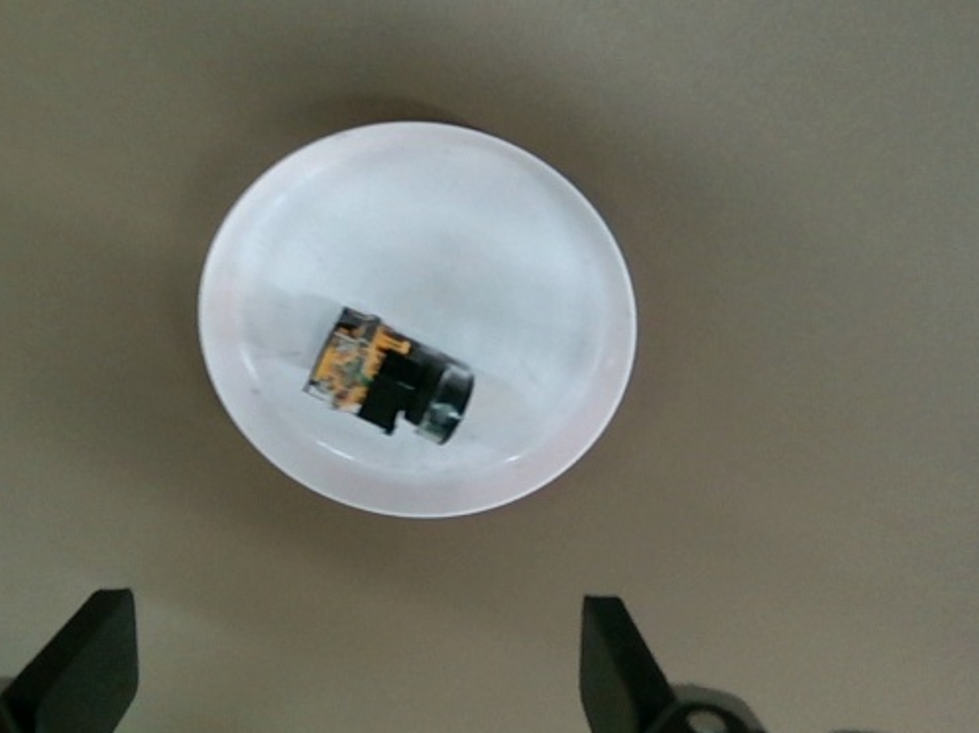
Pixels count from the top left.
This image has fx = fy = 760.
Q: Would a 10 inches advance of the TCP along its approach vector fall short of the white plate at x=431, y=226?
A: No
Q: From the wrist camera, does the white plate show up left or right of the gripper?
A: Relative to my fingers, the white plate is on my right.
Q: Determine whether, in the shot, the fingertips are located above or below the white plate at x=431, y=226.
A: The fingertips appear below the white plate at x=431, y=226 in the shot.
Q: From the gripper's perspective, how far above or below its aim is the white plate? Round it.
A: On the wrist cam picture, the white plate is away from where the fingers aim, vertically, by 3 inches up.
